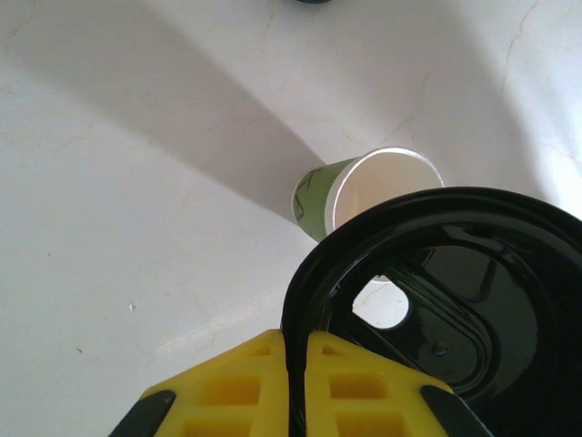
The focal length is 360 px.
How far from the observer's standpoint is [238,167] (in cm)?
30.0

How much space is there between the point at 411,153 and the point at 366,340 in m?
0.16

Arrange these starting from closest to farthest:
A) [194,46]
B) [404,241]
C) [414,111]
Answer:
[404,241] → [194,46] → [414,111]

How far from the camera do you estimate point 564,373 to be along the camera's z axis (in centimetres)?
9.1

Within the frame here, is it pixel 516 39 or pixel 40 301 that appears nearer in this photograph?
pixel 40 301

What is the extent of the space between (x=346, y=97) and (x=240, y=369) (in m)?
0.30

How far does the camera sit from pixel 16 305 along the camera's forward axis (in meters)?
0.26

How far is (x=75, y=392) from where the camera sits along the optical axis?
27.7 centimetres

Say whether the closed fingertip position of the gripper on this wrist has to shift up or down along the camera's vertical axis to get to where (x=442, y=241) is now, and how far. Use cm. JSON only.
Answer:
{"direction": "up", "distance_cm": 2.9}

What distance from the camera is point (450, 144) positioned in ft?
1.23

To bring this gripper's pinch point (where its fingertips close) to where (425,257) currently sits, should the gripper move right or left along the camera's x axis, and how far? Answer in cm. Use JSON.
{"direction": "right", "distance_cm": 3.5}

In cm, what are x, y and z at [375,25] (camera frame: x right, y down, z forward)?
(7.7, -17.7, 32.7)

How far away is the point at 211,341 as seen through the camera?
0.31 meters

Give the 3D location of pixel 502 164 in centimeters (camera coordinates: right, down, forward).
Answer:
(23.9, -6.1, 40.2)

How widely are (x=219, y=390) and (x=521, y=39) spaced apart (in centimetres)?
47.6

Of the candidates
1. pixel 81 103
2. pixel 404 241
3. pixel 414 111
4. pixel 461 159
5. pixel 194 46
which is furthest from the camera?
pixel 461 159

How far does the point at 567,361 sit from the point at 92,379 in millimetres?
310

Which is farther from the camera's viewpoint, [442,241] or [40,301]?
[40,301]

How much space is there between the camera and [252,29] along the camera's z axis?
0.952ft

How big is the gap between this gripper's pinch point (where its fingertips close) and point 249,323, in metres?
0.24

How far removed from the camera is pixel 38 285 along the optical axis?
0.26m

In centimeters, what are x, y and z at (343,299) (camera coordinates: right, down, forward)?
(1.4, 2.1, 9.4)

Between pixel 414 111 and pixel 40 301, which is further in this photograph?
pixel 414 111

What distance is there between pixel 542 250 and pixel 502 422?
0.163ft

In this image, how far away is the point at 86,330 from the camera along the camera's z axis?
275 millimetres

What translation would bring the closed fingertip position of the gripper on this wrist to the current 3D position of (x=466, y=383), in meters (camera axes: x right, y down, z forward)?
(0.048, 0.012, 0.007)

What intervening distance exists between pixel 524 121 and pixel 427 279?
40.2cm
